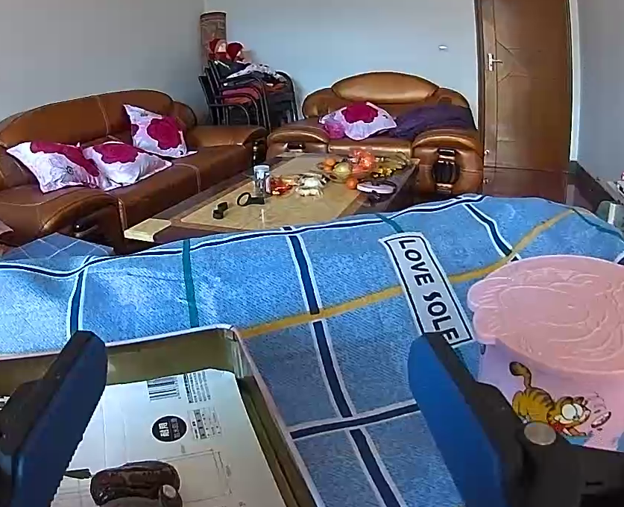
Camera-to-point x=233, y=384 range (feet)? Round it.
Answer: 1 ft
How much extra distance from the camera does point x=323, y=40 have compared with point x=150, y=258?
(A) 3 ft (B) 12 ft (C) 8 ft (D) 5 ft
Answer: B
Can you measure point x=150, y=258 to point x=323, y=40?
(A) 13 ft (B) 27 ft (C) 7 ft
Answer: A
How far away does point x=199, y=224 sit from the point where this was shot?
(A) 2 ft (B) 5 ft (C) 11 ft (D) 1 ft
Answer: B
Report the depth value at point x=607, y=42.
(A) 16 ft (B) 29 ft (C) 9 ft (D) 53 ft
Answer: C
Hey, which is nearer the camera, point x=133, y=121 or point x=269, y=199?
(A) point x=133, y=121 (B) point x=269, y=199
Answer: B
